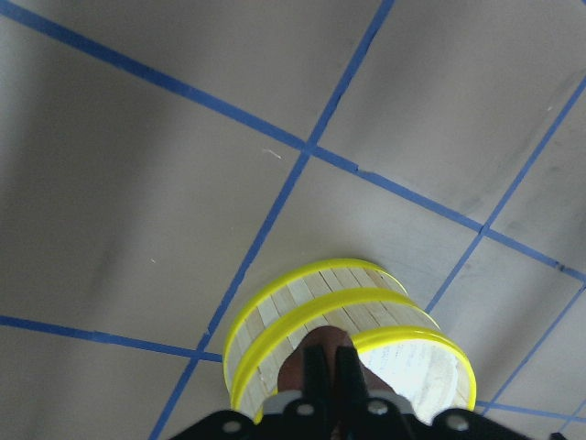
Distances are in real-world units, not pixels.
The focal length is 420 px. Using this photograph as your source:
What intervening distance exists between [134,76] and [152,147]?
2.10 inches

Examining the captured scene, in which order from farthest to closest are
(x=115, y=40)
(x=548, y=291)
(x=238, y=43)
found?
(x=548, y=291), (x=238, y=43), (x=115, y=40)

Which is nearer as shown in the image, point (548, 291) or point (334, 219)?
point (334, 219)

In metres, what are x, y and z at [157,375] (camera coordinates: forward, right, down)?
(0.427, -0.140, 0.158)

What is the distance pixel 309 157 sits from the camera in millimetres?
377

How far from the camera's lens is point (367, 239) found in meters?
0.44

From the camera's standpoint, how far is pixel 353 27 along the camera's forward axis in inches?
13.37

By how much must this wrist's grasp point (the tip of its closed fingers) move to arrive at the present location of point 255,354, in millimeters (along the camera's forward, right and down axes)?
(211, -48, 60)

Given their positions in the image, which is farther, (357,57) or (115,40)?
(357,57)

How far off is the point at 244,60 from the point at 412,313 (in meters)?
0.26

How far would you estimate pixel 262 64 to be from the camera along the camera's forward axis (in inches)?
12.98

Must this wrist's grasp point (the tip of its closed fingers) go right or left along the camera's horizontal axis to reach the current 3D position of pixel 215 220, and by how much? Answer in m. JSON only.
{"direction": "left", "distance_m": 0.084}

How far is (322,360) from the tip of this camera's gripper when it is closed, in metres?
0.02

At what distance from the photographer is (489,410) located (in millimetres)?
661

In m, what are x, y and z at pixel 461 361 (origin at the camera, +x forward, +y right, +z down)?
(0.372, 0.145, 0.125)

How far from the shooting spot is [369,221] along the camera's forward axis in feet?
1.40

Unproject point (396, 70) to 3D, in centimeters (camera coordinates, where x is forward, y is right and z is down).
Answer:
(36.6, 8.6, -12.9)

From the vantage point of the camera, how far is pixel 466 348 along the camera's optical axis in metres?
0.57

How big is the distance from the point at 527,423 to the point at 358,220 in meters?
0.57

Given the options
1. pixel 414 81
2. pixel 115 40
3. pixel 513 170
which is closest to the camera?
pixel 115 40

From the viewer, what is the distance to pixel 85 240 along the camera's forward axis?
0.35m

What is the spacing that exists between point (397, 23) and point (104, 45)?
227mm

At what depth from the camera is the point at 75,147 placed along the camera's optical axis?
313 mm

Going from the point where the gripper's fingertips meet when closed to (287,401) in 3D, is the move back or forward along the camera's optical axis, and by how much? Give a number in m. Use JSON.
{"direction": "back", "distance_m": 0.041}

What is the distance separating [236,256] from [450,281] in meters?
0.27

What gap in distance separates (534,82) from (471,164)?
0.322 feet

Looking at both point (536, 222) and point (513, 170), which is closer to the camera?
point (513, 170)
